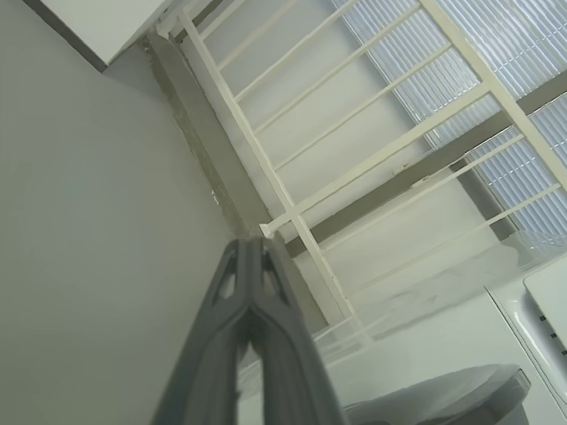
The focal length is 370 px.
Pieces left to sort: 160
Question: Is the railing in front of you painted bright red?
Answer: No, the railing is white or cream, not bright red.

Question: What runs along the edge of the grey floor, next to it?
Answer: A pale barred railing stands next to the edge of the grey floor.

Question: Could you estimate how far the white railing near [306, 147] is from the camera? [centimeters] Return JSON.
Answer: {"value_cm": 128}

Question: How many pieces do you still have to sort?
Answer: I still have 160 pieces to sort.

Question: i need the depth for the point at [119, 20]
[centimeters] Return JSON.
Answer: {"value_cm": 108}

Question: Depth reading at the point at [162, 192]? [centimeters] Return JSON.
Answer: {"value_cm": 116}

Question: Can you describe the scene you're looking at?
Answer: I'm looking at a tilted view of a plain grey floor with a pale barred railing along its edge and ribbed, see-through panels beyond it. Part of a white object shows at the top left, and a white object and a smoky grey curved piece are at the lower right. My dark grey gripper reaches in from the bottom.

